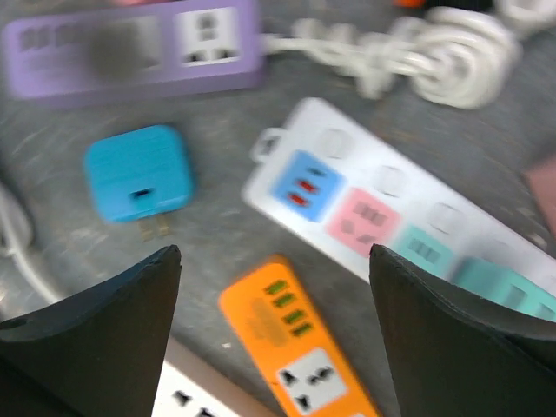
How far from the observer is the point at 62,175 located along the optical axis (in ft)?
0.86

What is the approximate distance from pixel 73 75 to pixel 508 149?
0.966ft

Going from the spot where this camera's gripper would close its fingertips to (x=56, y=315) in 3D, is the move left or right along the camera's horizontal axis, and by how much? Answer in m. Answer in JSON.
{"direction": "left", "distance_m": 0.046}

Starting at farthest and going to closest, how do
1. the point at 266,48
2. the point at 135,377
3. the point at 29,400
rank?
the point at 266,48
the point at 135,377
the point at 29,400

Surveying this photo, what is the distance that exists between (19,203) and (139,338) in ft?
0.72

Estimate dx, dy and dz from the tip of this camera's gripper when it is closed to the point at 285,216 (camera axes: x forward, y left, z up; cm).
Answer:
(8.5, -0.6, 1.3)

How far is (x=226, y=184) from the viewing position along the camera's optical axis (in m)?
0.26

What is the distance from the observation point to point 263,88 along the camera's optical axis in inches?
10.32

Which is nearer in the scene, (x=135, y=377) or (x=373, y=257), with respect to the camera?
(x=135, y=377)

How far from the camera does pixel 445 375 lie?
0.08m

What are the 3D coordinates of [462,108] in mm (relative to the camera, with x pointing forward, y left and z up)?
(262, -130, 70)

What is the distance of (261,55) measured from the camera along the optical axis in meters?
0.24

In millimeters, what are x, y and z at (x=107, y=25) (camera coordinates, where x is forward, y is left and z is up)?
(231, 106, 113)

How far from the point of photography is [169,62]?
0.759ft

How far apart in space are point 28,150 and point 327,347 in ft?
0.81

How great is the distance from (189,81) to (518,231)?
247mm

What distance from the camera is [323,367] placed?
0.772 ft

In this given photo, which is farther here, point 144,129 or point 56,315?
point 144,129

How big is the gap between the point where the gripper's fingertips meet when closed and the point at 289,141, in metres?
0.10

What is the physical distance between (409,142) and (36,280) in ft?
0.90

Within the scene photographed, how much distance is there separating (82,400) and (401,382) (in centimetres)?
8.6

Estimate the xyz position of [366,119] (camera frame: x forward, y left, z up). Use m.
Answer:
(0.262, -0.062, 0.062)

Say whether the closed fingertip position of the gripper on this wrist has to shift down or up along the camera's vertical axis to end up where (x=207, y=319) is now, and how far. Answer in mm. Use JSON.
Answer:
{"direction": "down", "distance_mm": 61}

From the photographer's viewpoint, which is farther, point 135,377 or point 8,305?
point 8,305

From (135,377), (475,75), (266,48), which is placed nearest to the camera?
(135,377)

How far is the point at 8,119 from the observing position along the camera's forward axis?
0.862 ft

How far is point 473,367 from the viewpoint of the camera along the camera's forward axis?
71 millimetres
